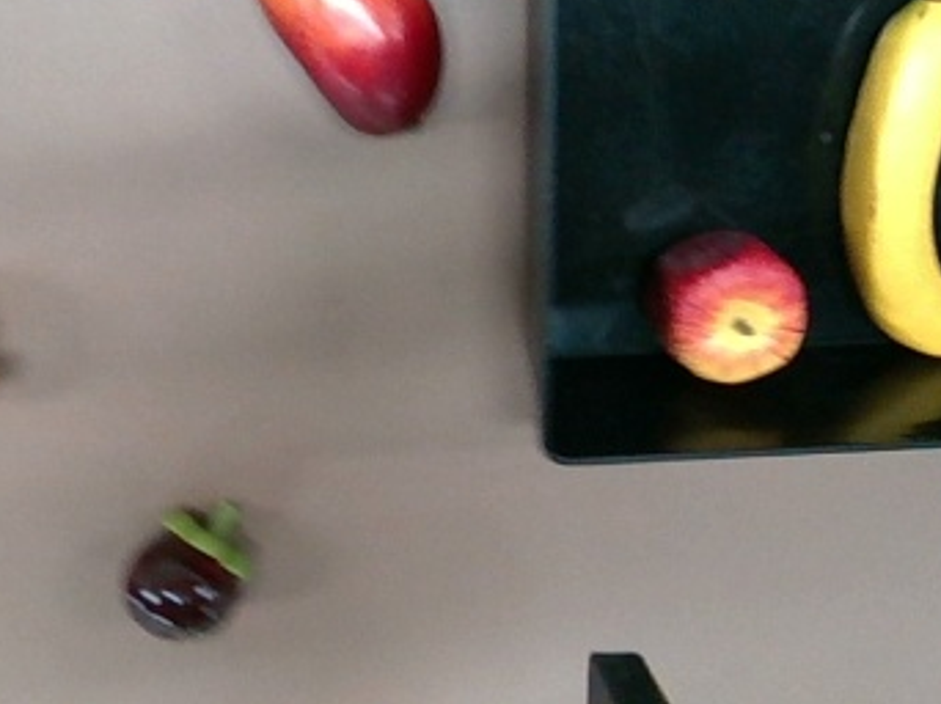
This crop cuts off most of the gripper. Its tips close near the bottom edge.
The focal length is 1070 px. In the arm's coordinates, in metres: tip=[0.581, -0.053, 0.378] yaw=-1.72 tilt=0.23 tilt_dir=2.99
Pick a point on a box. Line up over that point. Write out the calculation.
Box: at (708, 20)
Spot straight below the gripper: (325, 161)
Error right in the image ≈ 0.185 m
Error up in the image ≈ 0.066 m
Image right, in the arm's axes = (cos(yaw), sin(yaw)) = (cos(-1.72), sin(-1.72)) = (-0.149, -0.989)
Image up, in the arm's axes = (-sin(yaw), cos(yaw)) = (0.989, -0.149)
Move = error right * image right + error up * image up = 0.185 * (-0.149, -0.989) + 0.066 * (0.989, -0.149) = (0.038, -0.193) m
New position = tip + move = (0.581, -0.053) + (0.038, -0.193) = (0.619, -0.246) m
Distance to move = sqrt(0.038^2 + (-0.193)^2) = 0.197 m
Lined up already (within 0.02 m)? 0.197 >= 0.02, so no
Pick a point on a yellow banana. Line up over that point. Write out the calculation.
Yellow banana: at (909, 86)
Spot straight below the gripper: (325, 161)
Error right in the image ≈ 0.271 m
Error up in the image ≈ 0.038 m
Image right, in the arm's axes = (cos(yaw), sin(yaw)) = (cos(-1.72), sin(-1.72)) = (-0.149, -0.989)
Image up, in the arm's axes = (-sin(yaw), cos(yaw)) = (0.989, -0.149)
Move = error right * image right + error up * image up = 0.271 * (-0.149, -0.989) + 0.038 * (0.989, -0.149) = (-0.003, -0.274) m
New position = tip + move = (0.581, -0.053) + (-0.003, -0.274) = (0.578, -0.327) m
Distance to move = sqrt((-0.003)^2 + (-0.274)^2) = 0.274 m
Lined up already (within 0.02 m)? 0.274 >= 0.02, so no
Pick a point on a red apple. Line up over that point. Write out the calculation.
Red apple: at (727, 301)
Spot straight below the gripper: (325, 161)
Error right in the image ≈ 0.185 m
Error up in the image ≈ -0.055 m
Image right, in the arm's axes = (cos(yaw), sin(yaw)) = (cos(-1.72), sin(-1.72)) = (-0.149, -0.989)
Image up, in the arm's axes = (-sin(yaw), cos(yaw)) = (0.989, -0.149)
Move = error right * image right + error up * image up = 0.185 * (-0.149, -0.989) + (-0.055) * (0.989, -0.149) = (-0.082, -0.175) m
New position = tip + move = (0.581, -0.053) + (-0.082, -0.175) = (0.499, -0.228) m
Distance to move = sqrt((-0.082)^2 + (-0.175)^2) = 0.193 m
Lined up already (within 0.02 m)? 0.193 >= 0.02, so no
